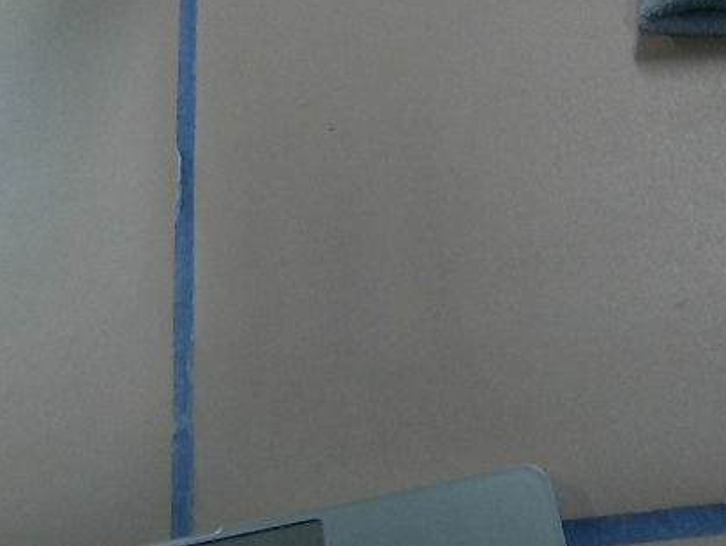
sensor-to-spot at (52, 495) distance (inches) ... 14
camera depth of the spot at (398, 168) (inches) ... 14
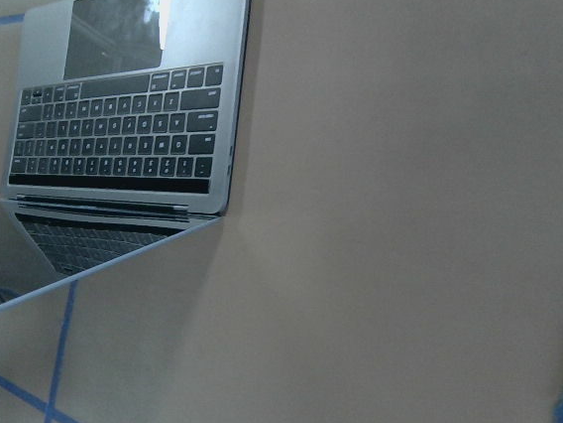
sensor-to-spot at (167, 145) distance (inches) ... 15
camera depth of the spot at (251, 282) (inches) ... 13
